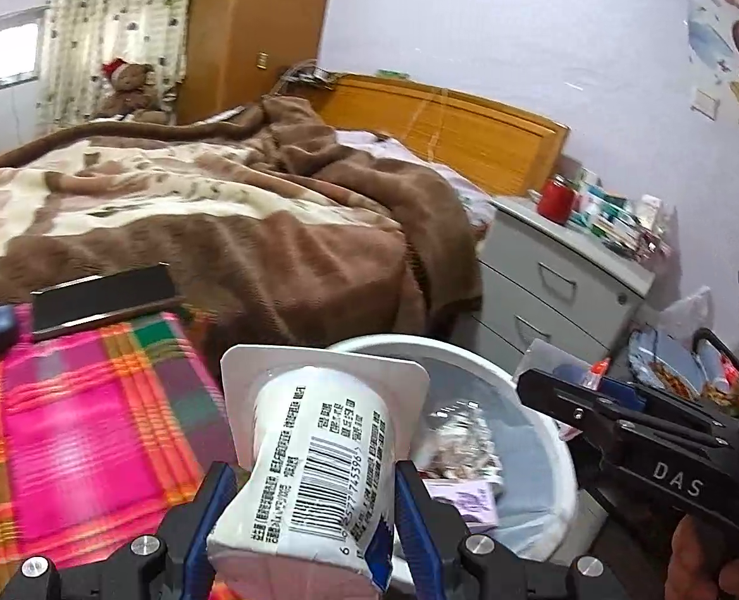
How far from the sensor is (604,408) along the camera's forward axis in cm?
13.2

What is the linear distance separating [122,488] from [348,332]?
0.565 m

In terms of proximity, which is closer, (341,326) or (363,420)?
(363,420)

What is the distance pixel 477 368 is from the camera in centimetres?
36.4

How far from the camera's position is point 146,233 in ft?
1.731

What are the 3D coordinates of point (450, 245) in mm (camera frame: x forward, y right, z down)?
(818, 173, -119)

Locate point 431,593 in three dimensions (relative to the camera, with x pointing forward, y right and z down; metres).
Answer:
(0.062, 0.015, 0.058)

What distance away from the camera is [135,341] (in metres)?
0.287

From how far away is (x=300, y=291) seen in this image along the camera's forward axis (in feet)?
2.119

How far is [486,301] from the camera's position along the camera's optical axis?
915 mm

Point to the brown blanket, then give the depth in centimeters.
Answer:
(193, 217), 59.3 centimeters

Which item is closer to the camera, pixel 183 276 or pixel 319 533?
pixel 319 533

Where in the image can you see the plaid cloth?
[3, 470]

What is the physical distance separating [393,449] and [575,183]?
1.239 m

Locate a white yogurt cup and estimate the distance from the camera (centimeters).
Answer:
(313, 483), 7.4 centimeters

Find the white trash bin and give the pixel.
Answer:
(548,428)

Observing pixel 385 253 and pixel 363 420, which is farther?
pixel 385 253

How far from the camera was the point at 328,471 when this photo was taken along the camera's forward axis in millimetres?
77

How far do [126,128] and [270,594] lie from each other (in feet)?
5.164

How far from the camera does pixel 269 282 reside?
620mm

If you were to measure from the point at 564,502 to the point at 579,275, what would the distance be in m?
0.610
